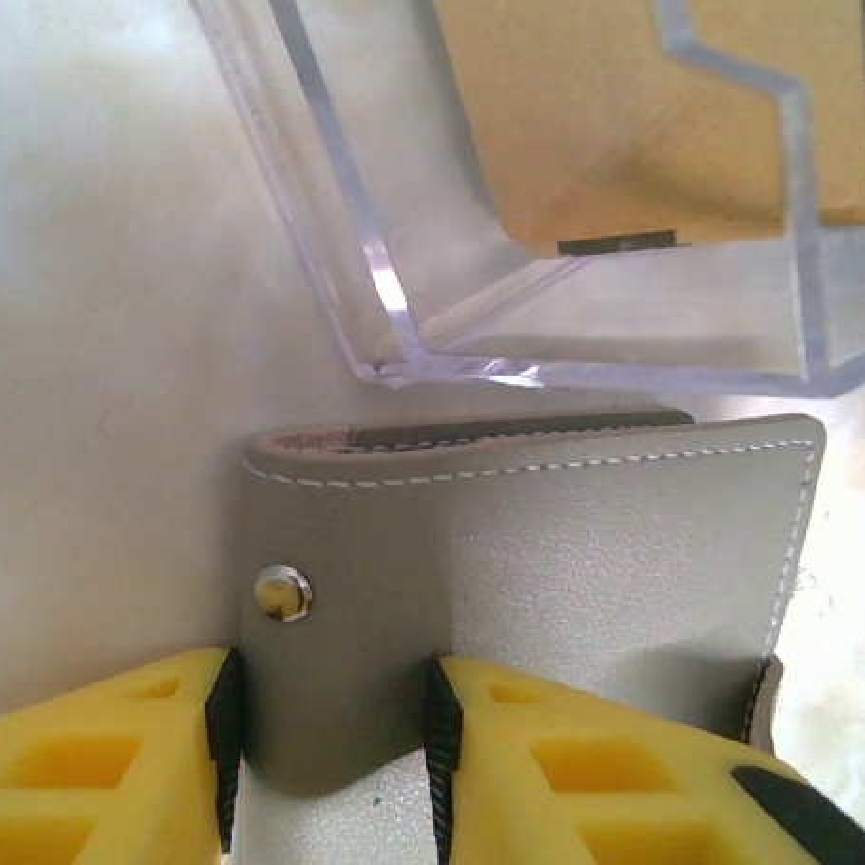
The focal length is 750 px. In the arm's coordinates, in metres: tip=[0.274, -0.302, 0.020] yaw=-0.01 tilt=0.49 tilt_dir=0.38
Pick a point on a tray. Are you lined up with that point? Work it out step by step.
Tray: at (364, 278)
Going straight down, the gripper lands at: (336, 688)
Offset right in the picture ≈ 0.005 m
Offset up in the picture ≈ 0.050 m
Picture right, in the arm's axes = (cos(yaw), sin(yaw)) = (cos(-0.01), sin(-0.01)) = (1.000, -0.010)
Picture up, in the arm's axes = (-sin(yaw), cos(yaw)) = (0.010, 1.000)
Move = offset right * picture right + offset up * picture up = 0.005 * (1.000, -0.010) + 0.050 * (0.010, 1.000) = (0.005, 0.050) m
Goal = tip + move = (0.274, -0.302) + (0.005, 0.050) = (0.279, -0.252) m
Length of the move = sqrt(0.005^2 + 0.050^2) = 0.050 m
Lined up (within 0.02 m)? 0.050 >= 0.02, so no
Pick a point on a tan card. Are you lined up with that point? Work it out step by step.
Tan card: at (588, 105)
Going straight down, the gripper lands at: (336, 688)
Offset right in the picture ≈ 0.020 m
Offset up in the picture ≈ 0.067 m
Picture right, in the arm's axes = (cos(yaw), sin(yaw)) = (cos(-0.01), sin(-0.01)) = (1.000, -0.010)
Picture up, in the arm's axes = (-sin(yaw), cos(yaw)) = (0.010, 1.000)
Move = offset right * picture right + offset up * picture up = 0.020 * (1.000, -0.010) + 0.067 * (0.010, 1.000) = (0.021, 0.067) m
Goal = tip + move = (0.274, -0.302) + (0.021, 0.067) = (0.295, -0.235) m
Length of the move = sqrt(0.021^2 + 0.067^2) = 0.070 m
Lined up (within 0.02 m)? 0.070 >= 0.02, so no
